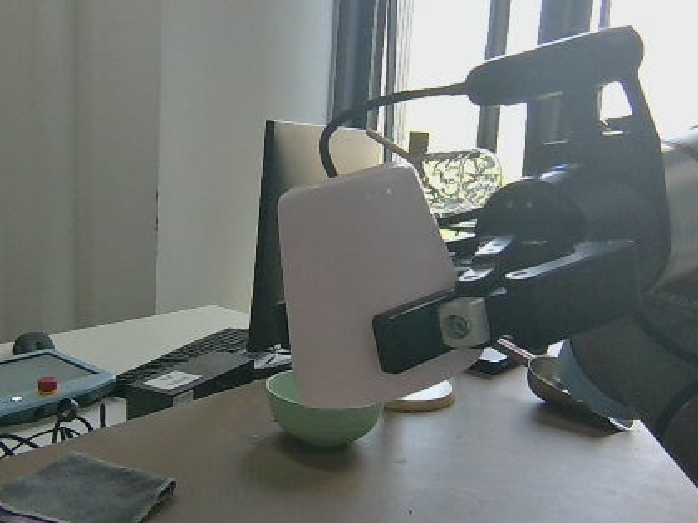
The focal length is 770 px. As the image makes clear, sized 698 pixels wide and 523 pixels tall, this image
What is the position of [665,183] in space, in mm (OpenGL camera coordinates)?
(138, 34, -354)

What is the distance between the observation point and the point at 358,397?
29.0 centimetres

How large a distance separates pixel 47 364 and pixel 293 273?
3.549ft

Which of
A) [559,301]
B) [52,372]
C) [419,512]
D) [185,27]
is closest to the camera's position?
[559,301]

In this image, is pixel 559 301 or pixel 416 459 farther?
pixel 416 459

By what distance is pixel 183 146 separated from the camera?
2.569 m

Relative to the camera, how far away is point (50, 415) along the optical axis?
3.610ft

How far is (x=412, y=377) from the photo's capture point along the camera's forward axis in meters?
0.290

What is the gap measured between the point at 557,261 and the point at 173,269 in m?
2.415

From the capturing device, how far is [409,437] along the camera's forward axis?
2.853 ft

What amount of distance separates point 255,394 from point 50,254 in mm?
1924

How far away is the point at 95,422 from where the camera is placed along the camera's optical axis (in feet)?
3.595

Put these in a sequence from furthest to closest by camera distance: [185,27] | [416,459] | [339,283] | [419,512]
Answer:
[185,27], [416,459], [419,512], [339,283]

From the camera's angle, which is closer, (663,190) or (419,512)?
(663,190)

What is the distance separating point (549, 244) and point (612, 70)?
79 mm

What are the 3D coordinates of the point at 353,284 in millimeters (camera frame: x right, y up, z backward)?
(1, -9, -290)

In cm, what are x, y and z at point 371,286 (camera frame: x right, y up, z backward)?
(0.8, -0.9, -29.1)

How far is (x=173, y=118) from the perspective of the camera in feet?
8.250

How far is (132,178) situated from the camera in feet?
8.290

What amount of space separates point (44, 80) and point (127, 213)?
1.738 ft

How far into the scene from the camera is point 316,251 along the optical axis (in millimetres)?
293

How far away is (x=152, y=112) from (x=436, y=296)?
91.16 inches
